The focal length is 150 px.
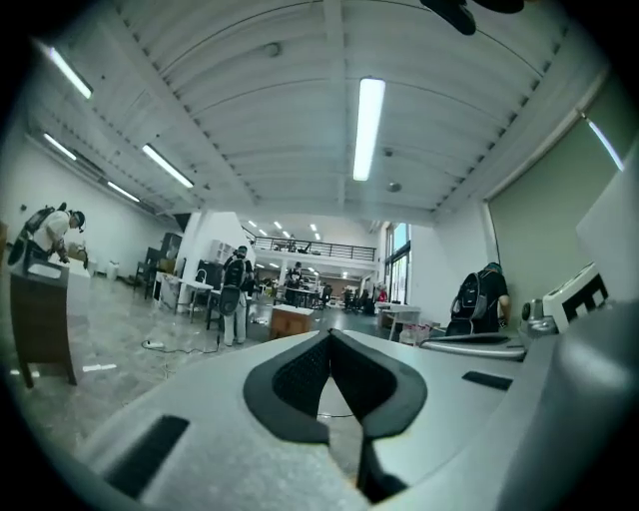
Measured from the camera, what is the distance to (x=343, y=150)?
1.71 m

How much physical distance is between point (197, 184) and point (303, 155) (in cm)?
263.2

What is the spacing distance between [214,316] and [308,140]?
356.1 centimetres

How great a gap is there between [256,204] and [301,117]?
2145 mm

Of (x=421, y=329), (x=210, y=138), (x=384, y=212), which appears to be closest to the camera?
(x=210, y=138)

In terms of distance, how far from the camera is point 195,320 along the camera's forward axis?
2.44m

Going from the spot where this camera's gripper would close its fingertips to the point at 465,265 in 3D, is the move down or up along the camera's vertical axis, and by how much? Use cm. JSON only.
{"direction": "down", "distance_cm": 9.4}

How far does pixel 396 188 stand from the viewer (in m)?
1.71

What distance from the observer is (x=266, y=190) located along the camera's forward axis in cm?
275.5

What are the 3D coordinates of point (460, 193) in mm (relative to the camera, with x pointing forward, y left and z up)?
(1782, -2110, 985)

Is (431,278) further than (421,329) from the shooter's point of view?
Yes

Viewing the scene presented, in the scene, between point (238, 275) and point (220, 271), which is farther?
point (220, 271)

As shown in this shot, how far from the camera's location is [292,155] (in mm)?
1882

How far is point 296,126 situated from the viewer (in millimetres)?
1429

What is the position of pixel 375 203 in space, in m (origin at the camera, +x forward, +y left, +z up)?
(2.733, -0.976, 1.021)

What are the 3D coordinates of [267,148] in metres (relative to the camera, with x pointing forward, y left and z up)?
(1.761, 0.799, 1.499)

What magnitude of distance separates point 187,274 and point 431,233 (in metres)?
5.64

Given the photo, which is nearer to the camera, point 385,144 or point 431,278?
point 385,144

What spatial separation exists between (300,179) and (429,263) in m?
3.07

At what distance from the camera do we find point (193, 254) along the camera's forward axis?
3.03 metres

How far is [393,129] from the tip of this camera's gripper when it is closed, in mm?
2018

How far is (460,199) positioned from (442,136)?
3.631ft

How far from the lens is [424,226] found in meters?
2.69

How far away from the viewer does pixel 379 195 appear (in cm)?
249.4

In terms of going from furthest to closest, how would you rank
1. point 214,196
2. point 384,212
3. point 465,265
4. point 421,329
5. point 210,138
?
point 214,196
point 384,212
point 421,329
point 465,265
point 210,138

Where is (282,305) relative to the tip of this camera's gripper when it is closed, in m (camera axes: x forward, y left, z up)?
(2.355, 0.739, -0.797)

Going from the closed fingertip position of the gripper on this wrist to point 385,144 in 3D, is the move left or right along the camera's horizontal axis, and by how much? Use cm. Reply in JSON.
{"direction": "right", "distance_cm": 72.6}
